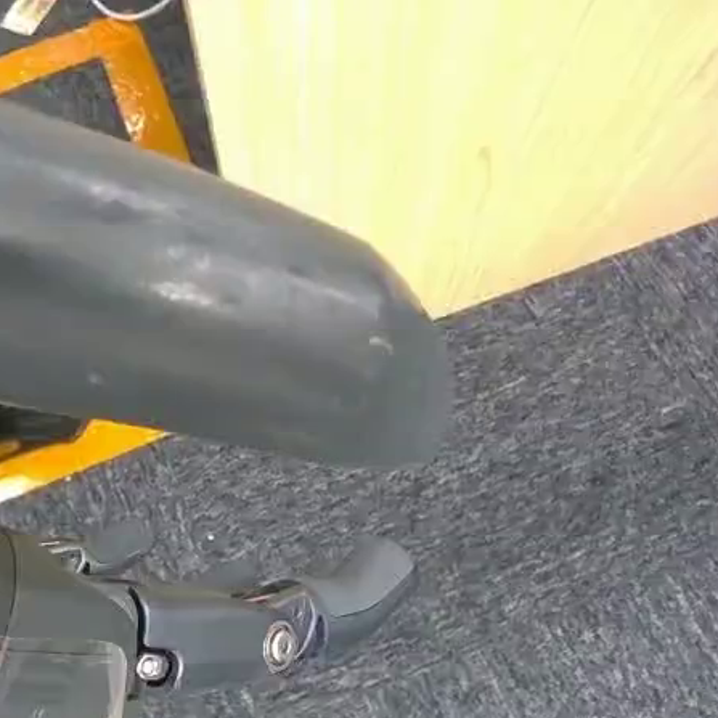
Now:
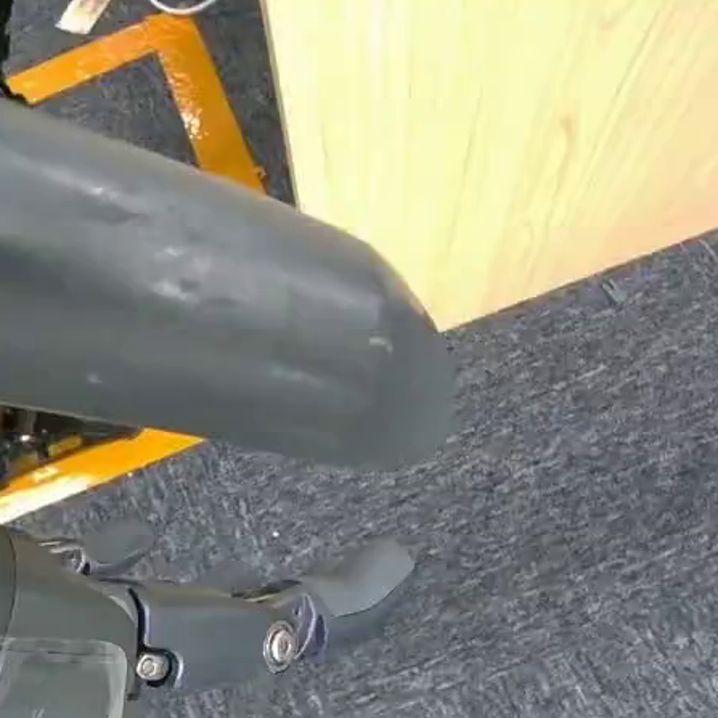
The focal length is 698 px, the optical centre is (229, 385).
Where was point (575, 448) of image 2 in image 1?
[496, 456]
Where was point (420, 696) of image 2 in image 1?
[346, 693]
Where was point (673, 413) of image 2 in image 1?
[585, 423]
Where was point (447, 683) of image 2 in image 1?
[372, 680]
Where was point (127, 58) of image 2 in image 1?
[71, 62]
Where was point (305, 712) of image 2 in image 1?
[238, 710]
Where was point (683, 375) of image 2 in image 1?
[595, 386]
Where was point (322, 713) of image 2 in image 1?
[252, 712]
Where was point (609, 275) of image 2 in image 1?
[531, 291]
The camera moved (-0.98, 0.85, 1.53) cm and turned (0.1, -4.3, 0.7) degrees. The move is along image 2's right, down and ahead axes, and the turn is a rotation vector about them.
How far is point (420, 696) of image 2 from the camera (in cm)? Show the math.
In image 1: (346, 693)
Lens distortion: small
With the camera's turn undone = (346, 693) rotated by (-0.1, 4.3, -0.7) degrees = (405, 698)
Shift in x = 405 - 420 = -15 px
Pixels from centre = 405 - 229 = 176 px
Depth = (focal length * move right - pixels from centre * move ahead) / shift = (698 * (-0.98) - 176 * 1.53) / (-15) = (-684.04 - 269.28) / (-15) = -953.32 / (-15) = 63.6 cm
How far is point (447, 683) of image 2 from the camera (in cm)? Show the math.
In image 1: (372, 680)
Lens distortion: small
With the camera's turn undone = (372, 680) rotated by (-0.1, 4.3, -0.7) degrees = (431, 685)
Shift in x = 431 - 447 = -16 px
Pixels from centre = 431 - 229 = 202 px
Depth = (focal length * move right - pixels from centre * move ahead) / shift = (698 * (-0.98) - 202 * 1.53) / (-16) = (-684.04 - 309.06) / (-16) = -993.1 / (-16) = 62.1 cm
